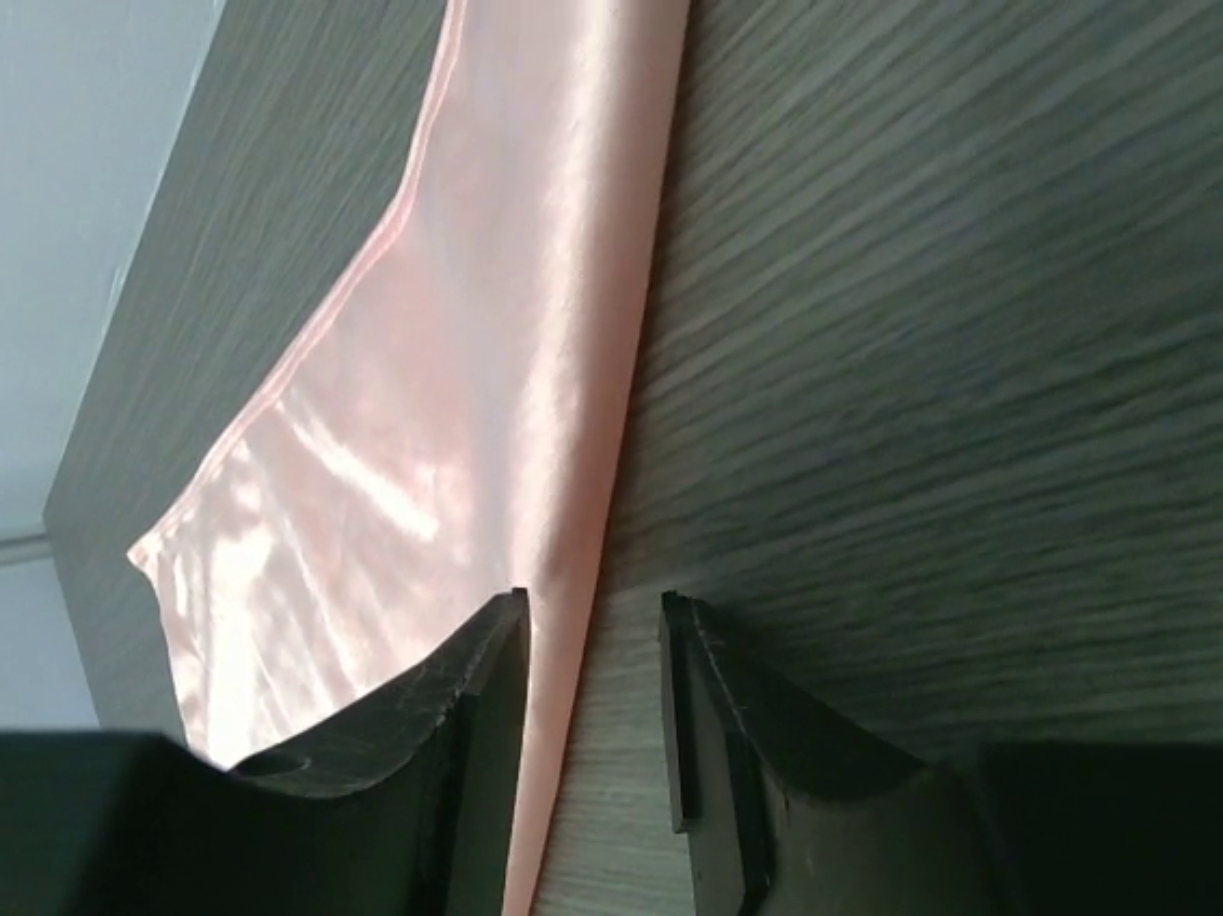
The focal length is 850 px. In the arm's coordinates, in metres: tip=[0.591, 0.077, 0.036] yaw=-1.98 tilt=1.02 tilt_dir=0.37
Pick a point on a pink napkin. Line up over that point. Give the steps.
Pink napkin: at (415, 469)
Going straight down, the gripper lands at: (656, 602)
Gap right in the picture ≈ -0.083 m
Gap up in the picture ≈ 0.014 m
Picture right, in the arm's axes = (cos(yaw), sin(yaw)) = (cos(-1.98), sin(-1.98)) = (-0.398, -0.917)
Picture up, in the arm's axes = (-sin(yaw), cos(yaw)) = (0.917, -0.398)
Move = gap right · picture right + gap up · picture up = -0.083 · (-0.398, -0.917) + 0.014 · (0.917, -0.398) = (0.046, 0.071) m
Goal = tip + move = (0.591, 0.077) + (0.046, 0.071) = (0.637, 0.148) m
Length of the move = √(0.046² + 0.071²) = 0.085 m
Lined up before moving (within 0.02 m)? 0.085 ≥ 0.02, so no
